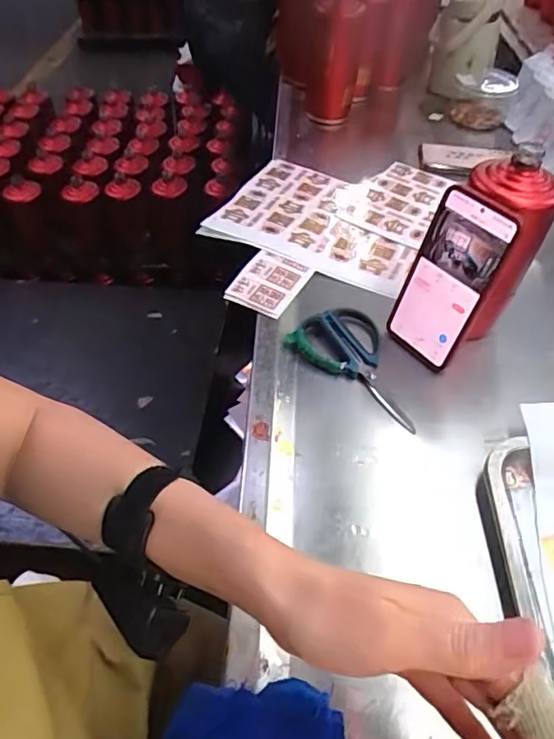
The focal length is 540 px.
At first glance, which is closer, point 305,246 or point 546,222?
point 546,222

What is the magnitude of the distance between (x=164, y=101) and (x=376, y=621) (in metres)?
1.529

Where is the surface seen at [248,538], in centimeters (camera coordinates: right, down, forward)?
(-1.5, 8.7, 27.8)

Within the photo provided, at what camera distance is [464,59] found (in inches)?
40.15

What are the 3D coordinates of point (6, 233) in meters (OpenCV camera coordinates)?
(-0.631, -0.316, 1.262)

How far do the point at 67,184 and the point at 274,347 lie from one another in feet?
2.798

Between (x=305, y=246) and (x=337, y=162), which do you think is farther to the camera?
(x=337, y=162)

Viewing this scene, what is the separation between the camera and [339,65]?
0.846m

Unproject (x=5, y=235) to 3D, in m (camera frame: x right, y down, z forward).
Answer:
(-0.634, -0.312, 1.264)

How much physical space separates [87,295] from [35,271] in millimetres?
186

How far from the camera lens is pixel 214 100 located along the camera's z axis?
146.4cm

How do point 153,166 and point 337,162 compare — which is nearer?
point 337,162

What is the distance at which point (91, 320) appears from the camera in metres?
1.172

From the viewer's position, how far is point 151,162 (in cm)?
124.5

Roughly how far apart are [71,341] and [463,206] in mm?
896

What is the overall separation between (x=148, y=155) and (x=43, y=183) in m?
0.244

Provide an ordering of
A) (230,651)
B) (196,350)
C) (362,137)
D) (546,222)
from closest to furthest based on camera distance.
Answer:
(230,651), (546,222), (362,137), (196,350)

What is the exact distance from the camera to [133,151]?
49.49 inches

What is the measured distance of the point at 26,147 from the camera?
1.352m

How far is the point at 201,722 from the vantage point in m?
0.307

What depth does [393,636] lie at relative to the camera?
22.7 cm

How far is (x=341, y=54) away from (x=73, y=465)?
770mm

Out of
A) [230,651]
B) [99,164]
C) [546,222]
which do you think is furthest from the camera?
[99,164]
